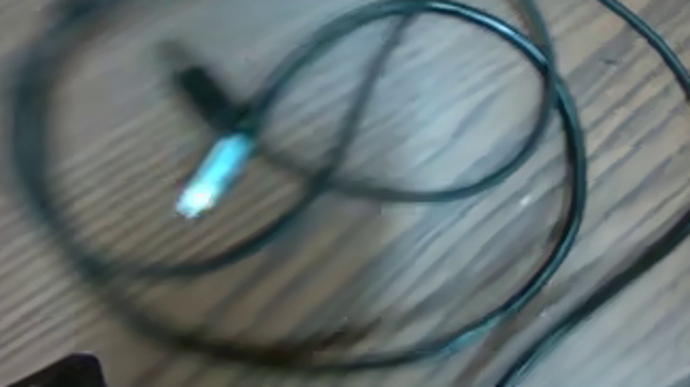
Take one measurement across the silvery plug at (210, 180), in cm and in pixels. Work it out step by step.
True span ≈ 3.2 cm
Edge pixels: (185, 217), (242, 135)
Apparent span = √((242 - 185)² + (217 - 135)²) = 100 px
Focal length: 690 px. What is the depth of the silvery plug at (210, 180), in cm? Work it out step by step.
Depth = focal length · true span / apparent span = 690 · 3.2 / 100 = 22.1 cm
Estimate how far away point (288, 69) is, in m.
0.226
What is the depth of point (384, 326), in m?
0.229
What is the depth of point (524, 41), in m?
0.237
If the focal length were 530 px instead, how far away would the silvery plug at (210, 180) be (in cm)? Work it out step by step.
Depth = focal length · true span / apparent span = 530 · 3.2 / 100 = 17.0 cm
